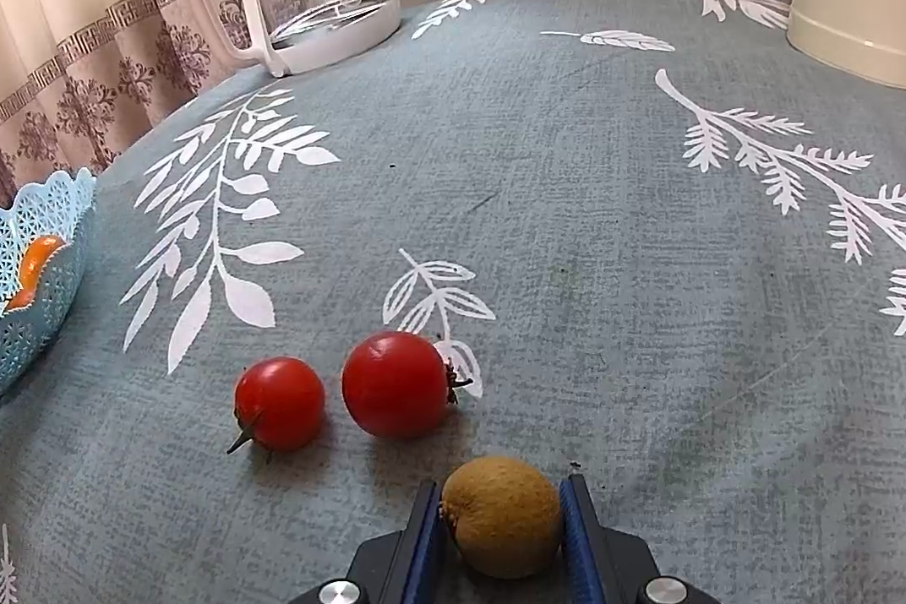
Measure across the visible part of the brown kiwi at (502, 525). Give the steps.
Actual size ~ 2.8 cm
Opposite edges: (496, 455), (507, 580)
Size in the image = sqrt((507 - 496)**2 + (580 - 455)**2) = 125 px
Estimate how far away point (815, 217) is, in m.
0.171
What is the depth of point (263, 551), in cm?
12.5
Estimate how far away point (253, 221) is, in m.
0.238
